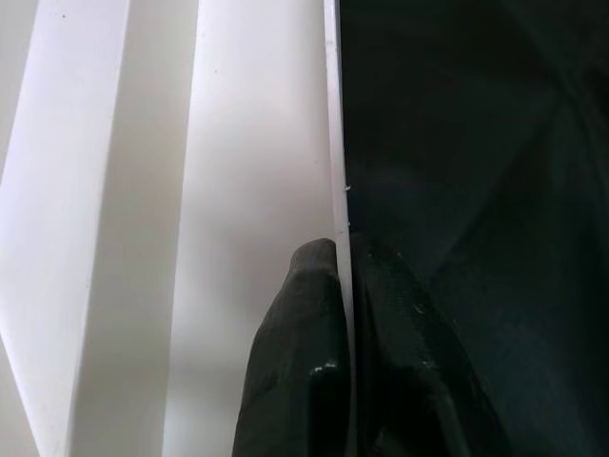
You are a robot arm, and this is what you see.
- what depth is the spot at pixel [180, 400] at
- Roughly 12.9 cm.
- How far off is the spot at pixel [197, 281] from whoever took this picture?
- Roughly 14.3 cm.
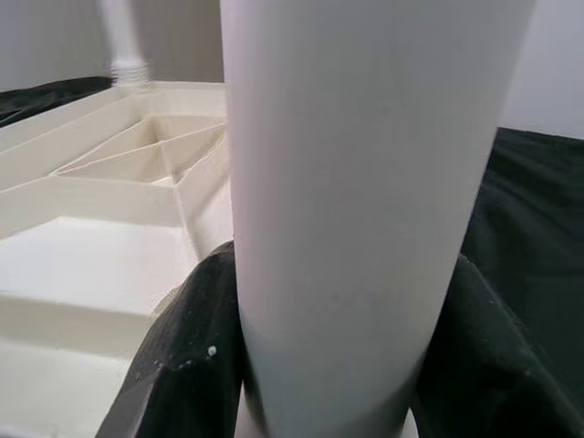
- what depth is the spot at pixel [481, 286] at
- Roughly 6.3 cm.
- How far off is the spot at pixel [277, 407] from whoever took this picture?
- Roughly 6.3 cm.
